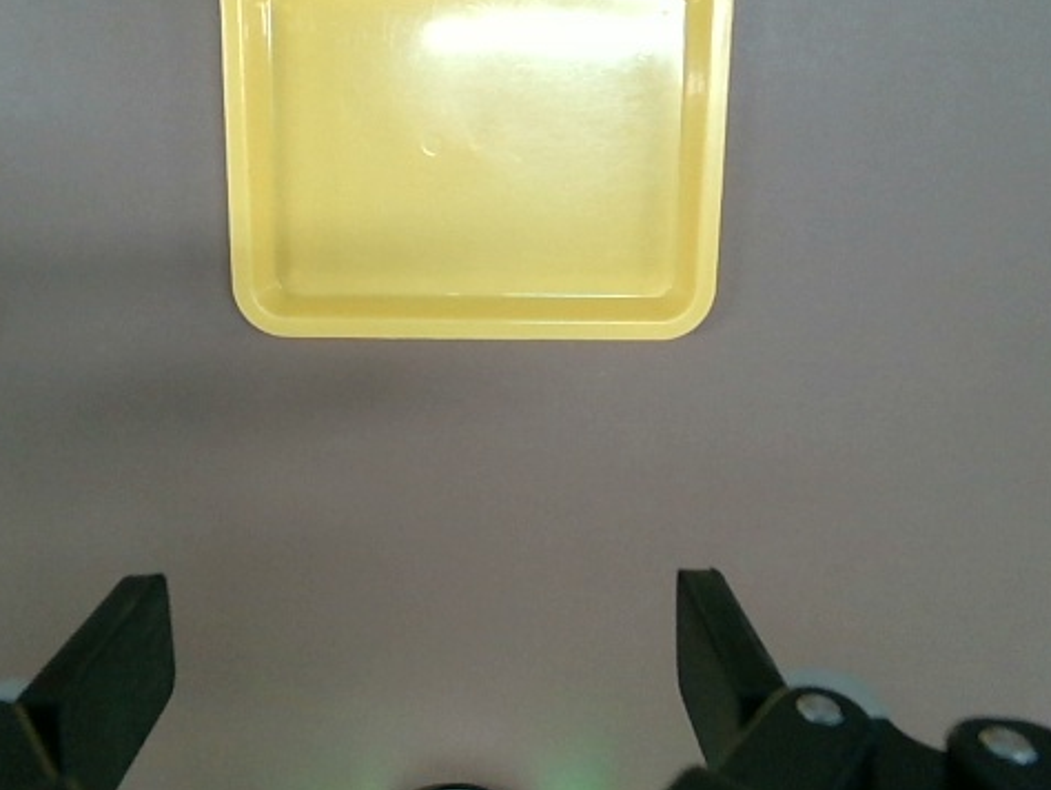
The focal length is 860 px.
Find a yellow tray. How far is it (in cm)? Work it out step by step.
Pixel: (473, 127)
Opposite edges: (228, 136), (724, 140)
Size in the image = sqrt((724 - 228)**2 + (140 - 136)**2) = 496 px
Physical size ~ 33.1 cm
Depth = focal length * physical size / size in the image = 860 * 33.1 / 496 = 57.4 cm
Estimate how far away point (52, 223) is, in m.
0.61
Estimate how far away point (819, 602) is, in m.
0.66
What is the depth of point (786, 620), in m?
0.66
